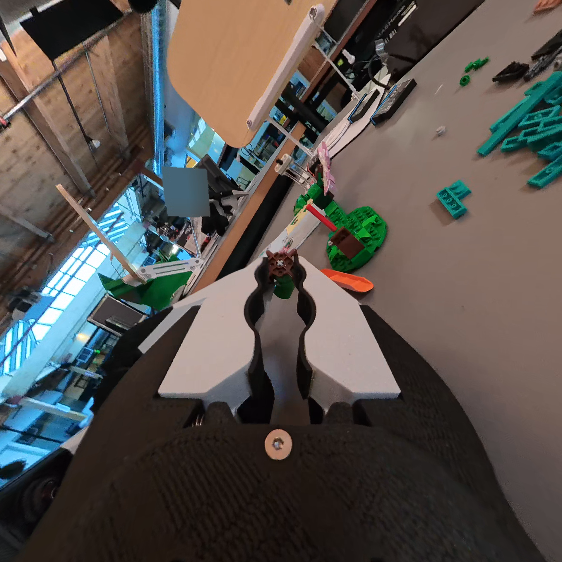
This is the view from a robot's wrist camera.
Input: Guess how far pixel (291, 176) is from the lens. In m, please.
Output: approximately 0.444 metres
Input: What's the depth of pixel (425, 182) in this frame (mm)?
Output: approximately 196 millimetres
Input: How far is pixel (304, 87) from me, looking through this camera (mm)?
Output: approximately 3791 millimetres
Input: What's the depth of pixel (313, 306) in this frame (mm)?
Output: approximately 96 millimetres
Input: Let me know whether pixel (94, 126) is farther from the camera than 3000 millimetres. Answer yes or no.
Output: yes
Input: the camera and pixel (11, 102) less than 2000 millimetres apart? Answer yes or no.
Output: no
